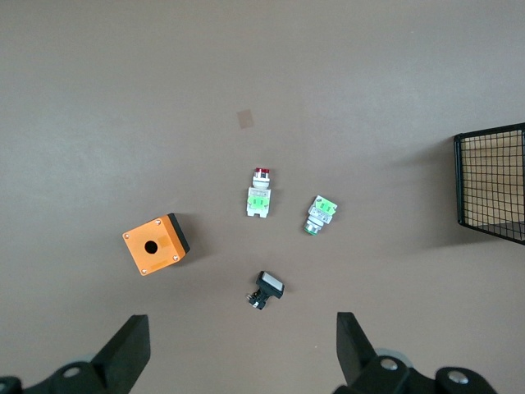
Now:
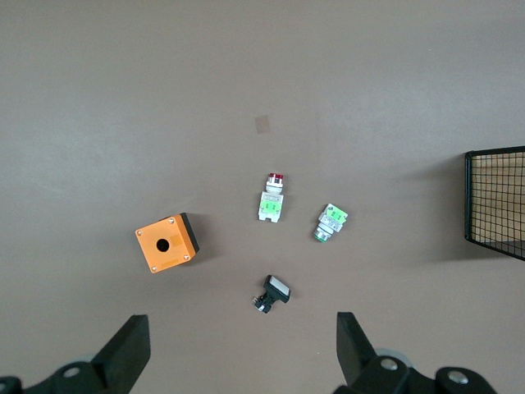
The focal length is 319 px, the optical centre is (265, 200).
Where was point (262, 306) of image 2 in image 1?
[257, 303]
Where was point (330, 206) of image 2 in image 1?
[318, 198]
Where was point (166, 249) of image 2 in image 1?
[154, 251]
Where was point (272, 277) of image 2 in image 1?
[265, 272]
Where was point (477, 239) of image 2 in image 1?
[470, 223]
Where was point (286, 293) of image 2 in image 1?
[280, 288]
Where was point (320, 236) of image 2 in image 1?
[310, 229]
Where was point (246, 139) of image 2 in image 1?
[230, 135]
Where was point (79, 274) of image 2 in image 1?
[71, 280]
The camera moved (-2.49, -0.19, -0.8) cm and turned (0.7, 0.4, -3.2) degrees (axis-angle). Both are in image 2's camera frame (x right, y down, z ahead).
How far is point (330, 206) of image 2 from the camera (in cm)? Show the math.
Match in image 1: (318, 198)
Lens distortion: small
With the camera's turn undone = (318, 198) rotated by (-0.7, -0.4, 3.2) degrees = (316, 205)
Shift in x = 316 - 330 = -14 px
Pixels from centre = 316 - 265 = 51 px
Depth = (focal length · move right - pixels from centre · move ahead) / shift = (319 · (-2.49) - 51 · (-0.8)) / (-14) = (-794.31 - (-40.8)) / (-14) = -753.51 / (-14) = 53.8 cm
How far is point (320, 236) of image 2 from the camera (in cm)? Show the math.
Match in image 1: (310, 229)
Lens distortion: small
With the camera's turn undone = (310, 229) rotated by (-0.7, -0.4, 3.2) degrees = (306, 235)
Shift in x = 306 - 320 = -14 px
Pixels from centre = 306 - 265 = 41 px
Depth = (focal length · move right - pixels from centre · move ahead) / shift = (319 · (-2.49) - 41 · (-0.8)) / (-14) = (-794.31 - (-32.8)) / (-14) = -761.51 / (-14) = 54.4 cm
